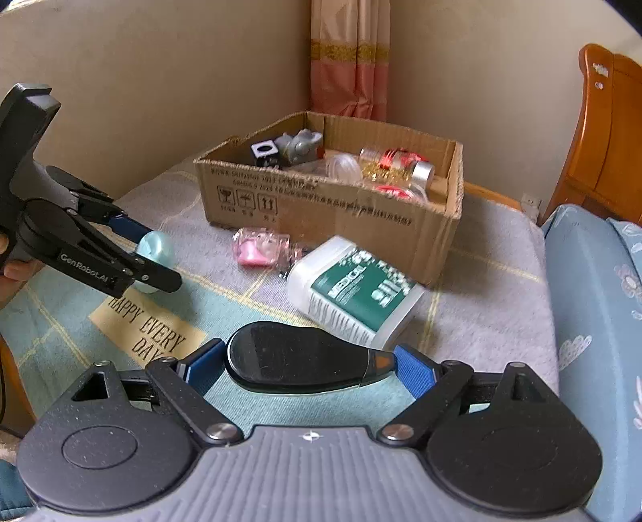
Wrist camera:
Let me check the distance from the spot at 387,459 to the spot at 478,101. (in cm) 118.5
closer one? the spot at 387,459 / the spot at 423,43 spot at 387,459
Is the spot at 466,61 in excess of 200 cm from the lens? nope
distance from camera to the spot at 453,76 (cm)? 81.1
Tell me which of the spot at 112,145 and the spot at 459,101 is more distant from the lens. spot at 459,101
